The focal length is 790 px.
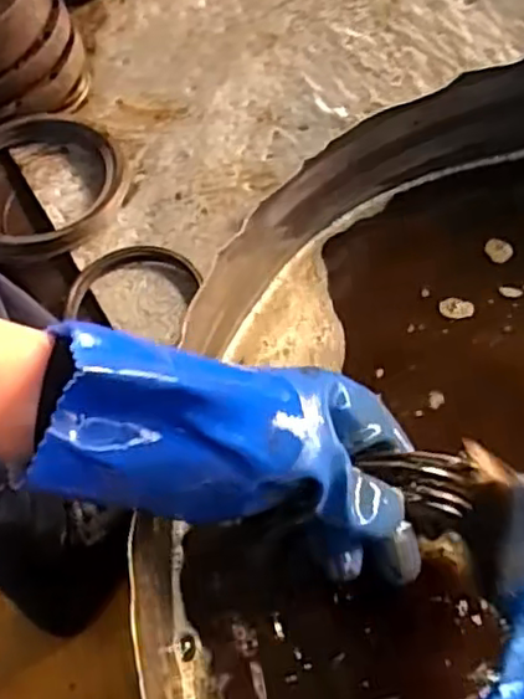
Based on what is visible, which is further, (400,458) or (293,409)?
(400,458)

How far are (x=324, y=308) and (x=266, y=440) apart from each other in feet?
0.599

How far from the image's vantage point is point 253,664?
0.434m

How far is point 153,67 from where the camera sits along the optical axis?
1.049m

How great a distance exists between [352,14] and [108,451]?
912 millimetres

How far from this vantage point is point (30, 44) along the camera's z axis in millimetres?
938

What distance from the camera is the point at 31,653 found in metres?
0.741

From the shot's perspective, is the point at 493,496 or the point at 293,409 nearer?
the point at 293,409

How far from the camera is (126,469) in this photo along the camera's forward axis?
35.6cm

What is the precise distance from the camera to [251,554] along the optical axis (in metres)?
0.458

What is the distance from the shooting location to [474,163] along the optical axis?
575mm

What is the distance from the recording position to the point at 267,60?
103.7 centimetres

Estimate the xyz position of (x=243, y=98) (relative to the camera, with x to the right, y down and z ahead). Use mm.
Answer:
(-23, -327, 1019)

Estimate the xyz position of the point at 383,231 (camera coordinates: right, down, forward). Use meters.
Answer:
(0.086, -0.084, 0.562)

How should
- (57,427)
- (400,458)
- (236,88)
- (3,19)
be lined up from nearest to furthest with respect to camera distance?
1. (57,427)
2. (400,458)
3. (3,19)
4. (236,88)

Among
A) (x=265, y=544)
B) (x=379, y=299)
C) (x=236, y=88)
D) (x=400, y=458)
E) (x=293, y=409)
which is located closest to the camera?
(x=293, y=409)

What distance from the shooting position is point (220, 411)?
1.146ft

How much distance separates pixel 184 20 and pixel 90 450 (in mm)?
879

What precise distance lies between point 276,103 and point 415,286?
1.836ft

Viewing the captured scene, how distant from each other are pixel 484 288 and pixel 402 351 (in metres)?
0.075

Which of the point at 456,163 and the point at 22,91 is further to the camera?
the point at 22,91

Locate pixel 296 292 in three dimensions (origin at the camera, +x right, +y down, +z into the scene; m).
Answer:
(0.023, -0.039, 0.534)

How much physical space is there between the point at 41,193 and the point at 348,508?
26.92 inches
